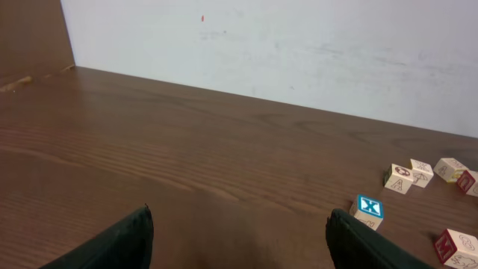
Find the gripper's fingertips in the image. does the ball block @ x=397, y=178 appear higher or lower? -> Higher
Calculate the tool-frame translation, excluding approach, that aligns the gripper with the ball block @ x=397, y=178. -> Right by 23.7 cm, then down by 14.6 cm
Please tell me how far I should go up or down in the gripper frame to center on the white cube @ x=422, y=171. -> Down by 14.5 cm
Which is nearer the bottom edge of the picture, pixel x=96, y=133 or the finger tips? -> The finger tips
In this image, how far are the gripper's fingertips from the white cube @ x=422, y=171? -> 40.2 cm
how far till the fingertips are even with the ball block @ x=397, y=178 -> 22.8 cm
